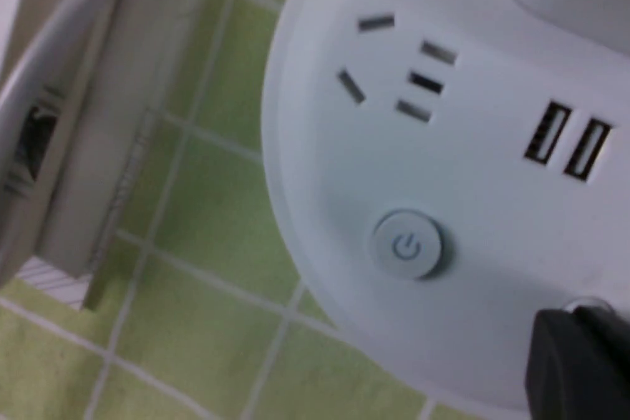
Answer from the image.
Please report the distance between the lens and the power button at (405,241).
12.1 cm

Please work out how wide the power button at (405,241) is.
1.5 cm

